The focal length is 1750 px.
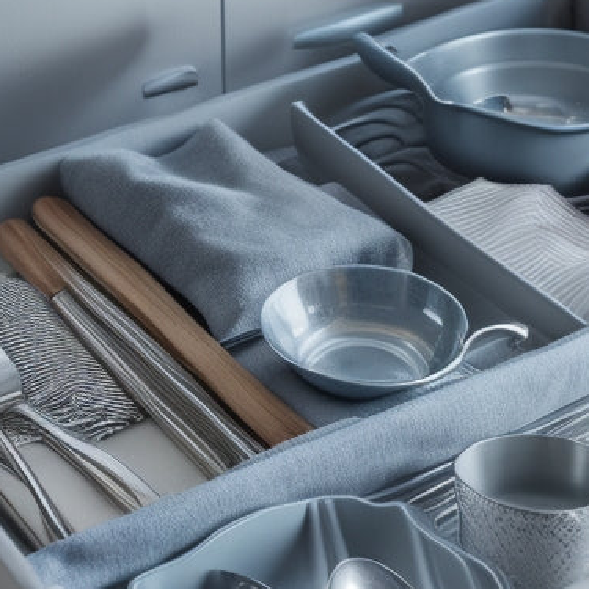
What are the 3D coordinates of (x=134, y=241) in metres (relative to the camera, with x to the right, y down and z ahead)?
(-0.12, -0.04, 1.31)

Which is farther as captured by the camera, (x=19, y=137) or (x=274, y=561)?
(x=19, y=137)

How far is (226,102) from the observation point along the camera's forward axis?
1.46 m

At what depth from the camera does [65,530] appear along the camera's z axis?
1056mm

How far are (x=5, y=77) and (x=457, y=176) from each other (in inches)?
15.0

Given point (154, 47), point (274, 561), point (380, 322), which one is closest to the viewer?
point (274, 561)

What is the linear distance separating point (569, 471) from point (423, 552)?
114mm

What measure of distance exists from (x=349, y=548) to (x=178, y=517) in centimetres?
11

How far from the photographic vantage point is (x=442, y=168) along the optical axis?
1476 millimetres

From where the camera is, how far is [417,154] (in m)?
1.49

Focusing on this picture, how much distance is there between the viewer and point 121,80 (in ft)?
4.88

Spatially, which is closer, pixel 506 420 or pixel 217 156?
pixel 506 420

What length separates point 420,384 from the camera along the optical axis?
1153 millimetres

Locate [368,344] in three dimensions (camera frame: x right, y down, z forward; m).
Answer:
(0.05, 0.04, 1.25)

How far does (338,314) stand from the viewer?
4.15 ft

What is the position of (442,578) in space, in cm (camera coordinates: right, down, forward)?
(9, 17, 104)

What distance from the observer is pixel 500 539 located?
1029 mm

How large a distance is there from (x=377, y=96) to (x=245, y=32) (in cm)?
14

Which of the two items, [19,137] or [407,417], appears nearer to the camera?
[407,417]

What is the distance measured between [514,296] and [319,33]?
1.23 ft

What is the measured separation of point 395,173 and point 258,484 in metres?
0.48

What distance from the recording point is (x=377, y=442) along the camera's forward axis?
1087mm

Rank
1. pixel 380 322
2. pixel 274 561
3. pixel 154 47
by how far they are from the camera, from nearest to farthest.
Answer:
pixel 274 561
pixel 380 322
pixel 154 47
